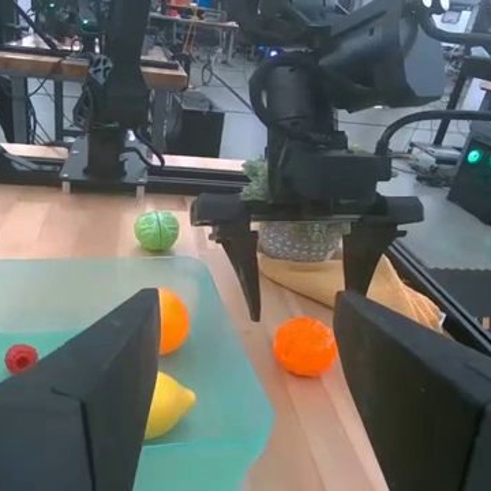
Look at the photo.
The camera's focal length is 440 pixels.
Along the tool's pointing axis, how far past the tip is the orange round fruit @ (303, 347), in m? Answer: 0.21 metres
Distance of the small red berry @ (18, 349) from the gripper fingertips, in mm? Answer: 273 millimetres
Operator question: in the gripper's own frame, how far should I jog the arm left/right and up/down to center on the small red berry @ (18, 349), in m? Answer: Left 0.15 metres and down 0.14 metres
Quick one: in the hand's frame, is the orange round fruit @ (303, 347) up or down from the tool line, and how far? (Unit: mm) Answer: Down 151 millimetres
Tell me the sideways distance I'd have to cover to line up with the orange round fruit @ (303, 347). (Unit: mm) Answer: Right 75 millimetres
